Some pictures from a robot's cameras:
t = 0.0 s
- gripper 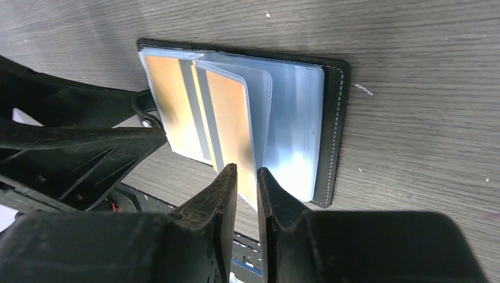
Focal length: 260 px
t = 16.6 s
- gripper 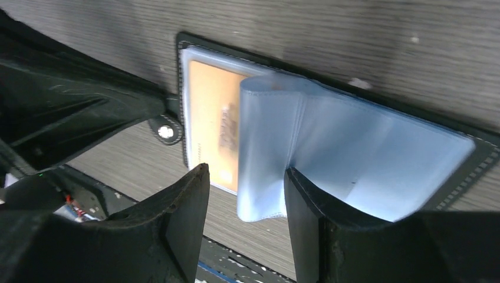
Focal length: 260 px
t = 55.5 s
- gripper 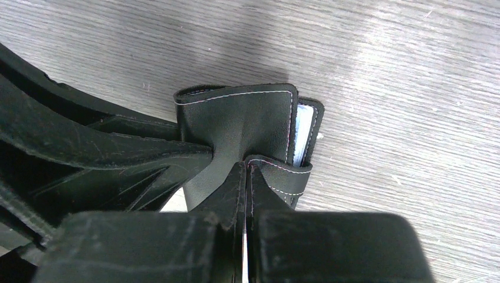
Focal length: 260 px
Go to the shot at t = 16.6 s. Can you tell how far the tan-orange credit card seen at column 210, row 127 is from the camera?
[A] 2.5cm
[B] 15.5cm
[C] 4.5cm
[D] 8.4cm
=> [B] 15.5cm
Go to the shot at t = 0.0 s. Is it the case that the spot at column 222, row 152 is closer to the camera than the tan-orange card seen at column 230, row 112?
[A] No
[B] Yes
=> [A] No
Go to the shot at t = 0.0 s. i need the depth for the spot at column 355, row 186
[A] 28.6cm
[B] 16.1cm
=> [B] 16.1cm
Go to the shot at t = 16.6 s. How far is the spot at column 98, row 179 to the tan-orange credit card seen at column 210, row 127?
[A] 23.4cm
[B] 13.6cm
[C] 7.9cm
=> [A] 23.4cm
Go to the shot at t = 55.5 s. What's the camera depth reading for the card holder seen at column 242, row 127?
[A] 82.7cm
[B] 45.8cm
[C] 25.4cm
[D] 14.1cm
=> [D] 14.1cm
